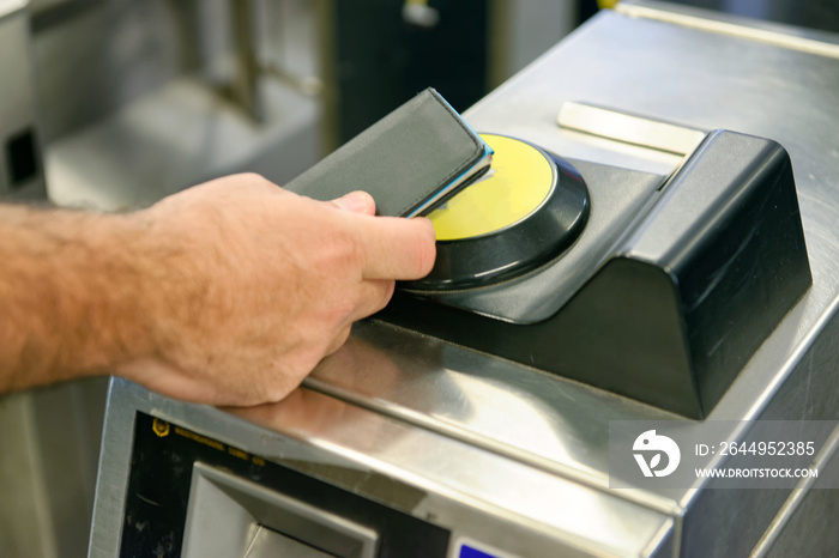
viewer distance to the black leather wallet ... 60.3 cm.
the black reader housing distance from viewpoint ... 54.4 cm.
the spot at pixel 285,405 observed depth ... 58.0 cm.
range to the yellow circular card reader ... 60.9 cm.
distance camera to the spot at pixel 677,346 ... 54.9 cm.
